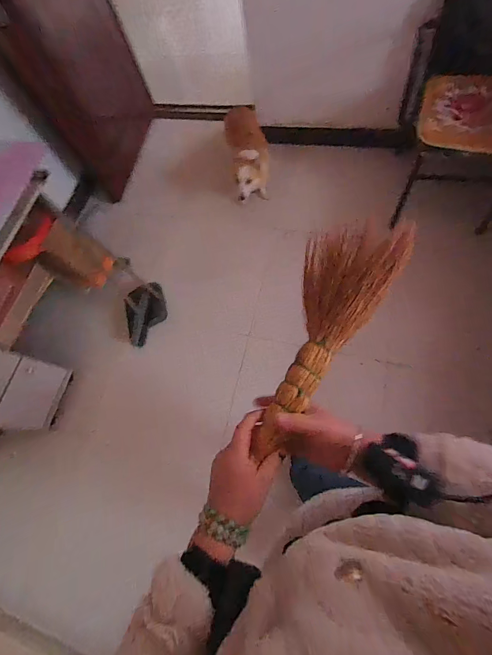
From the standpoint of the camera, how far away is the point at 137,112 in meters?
1.726

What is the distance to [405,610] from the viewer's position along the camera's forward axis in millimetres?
193

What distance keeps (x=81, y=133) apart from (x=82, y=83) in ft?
0.735

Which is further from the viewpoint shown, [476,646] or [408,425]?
[408,425]

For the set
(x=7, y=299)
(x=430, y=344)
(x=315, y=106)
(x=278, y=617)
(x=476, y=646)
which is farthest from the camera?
(x=315, y=106)

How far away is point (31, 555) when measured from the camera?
1.462m

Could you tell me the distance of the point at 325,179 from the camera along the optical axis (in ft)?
5.670

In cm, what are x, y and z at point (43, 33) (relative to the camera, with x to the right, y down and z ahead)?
(-84.4, -123.8, 122.1)

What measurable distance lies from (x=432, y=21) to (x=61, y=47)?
1.506 m

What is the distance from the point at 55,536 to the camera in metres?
1.507

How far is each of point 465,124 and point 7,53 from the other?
1788 millimetres

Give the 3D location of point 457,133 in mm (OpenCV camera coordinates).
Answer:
(849, -784, 1206)

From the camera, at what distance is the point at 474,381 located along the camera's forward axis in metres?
1.259

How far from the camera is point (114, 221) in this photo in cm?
183.0

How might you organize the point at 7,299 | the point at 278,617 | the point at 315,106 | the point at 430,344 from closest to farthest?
the point at 278,617
the point at 7,299
the point at 430,344
the point at 315,106

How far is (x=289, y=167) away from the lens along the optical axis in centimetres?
176.0

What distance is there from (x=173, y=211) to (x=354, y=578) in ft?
6.574

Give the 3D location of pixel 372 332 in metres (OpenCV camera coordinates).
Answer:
(0.551, 0.010, 1.371)

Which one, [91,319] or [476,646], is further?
[91,319]

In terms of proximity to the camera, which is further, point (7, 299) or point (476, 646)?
point (7, 299)

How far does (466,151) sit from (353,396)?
1119 millimetres

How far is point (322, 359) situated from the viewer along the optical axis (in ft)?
1.355

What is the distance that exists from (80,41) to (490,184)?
6.393 ft
